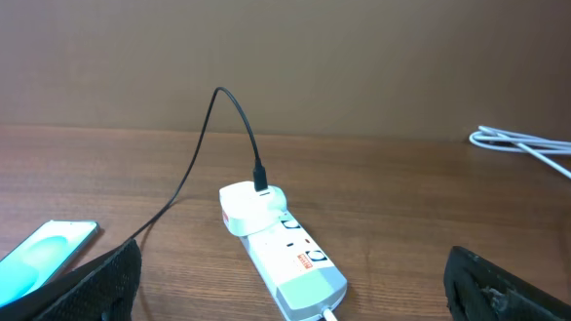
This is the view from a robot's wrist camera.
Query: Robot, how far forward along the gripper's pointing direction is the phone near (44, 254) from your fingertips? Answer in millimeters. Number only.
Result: 181
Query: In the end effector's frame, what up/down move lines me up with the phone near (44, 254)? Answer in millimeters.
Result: down 173
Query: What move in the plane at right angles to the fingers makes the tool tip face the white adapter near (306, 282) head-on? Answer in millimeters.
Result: right 11, down 160
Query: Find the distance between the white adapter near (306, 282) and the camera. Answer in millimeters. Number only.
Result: 285
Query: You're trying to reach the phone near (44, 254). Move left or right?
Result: left
